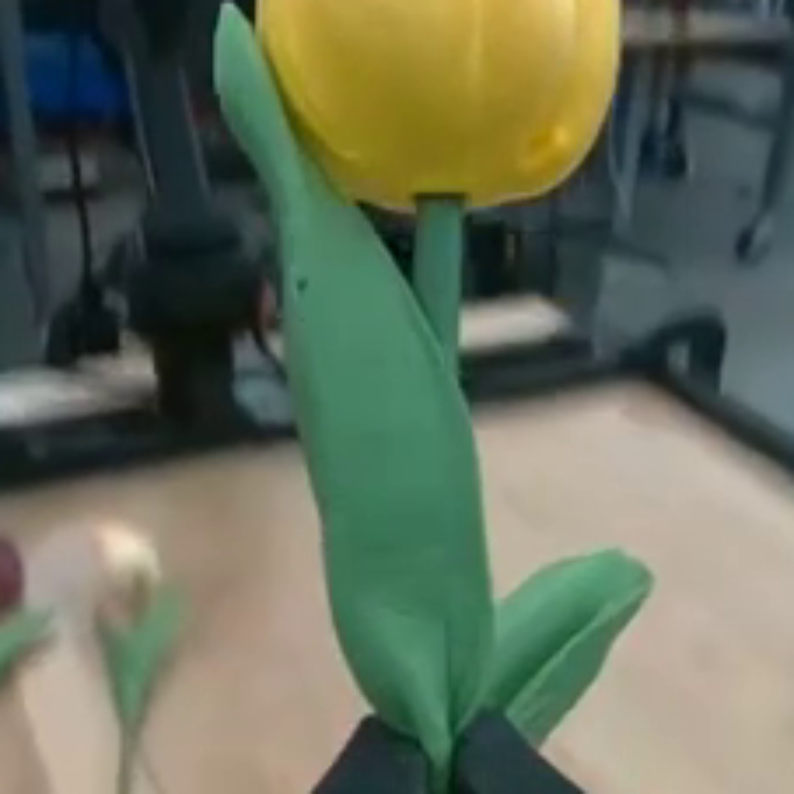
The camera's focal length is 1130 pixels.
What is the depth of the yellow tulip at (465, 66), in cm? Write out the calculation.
Actual size ≈ 3.3 cm
Edges: (274, 66), (617, 66)
Size in the image = 617 − 274 = 343 px
Depth = focal length × actual size / size in the image = 1130 × 3.3 / 343 = 10.9 cm
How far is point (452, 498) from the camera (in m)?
0.104
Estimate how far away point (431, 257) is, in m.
0.107
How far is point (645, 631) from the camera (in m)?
0.637
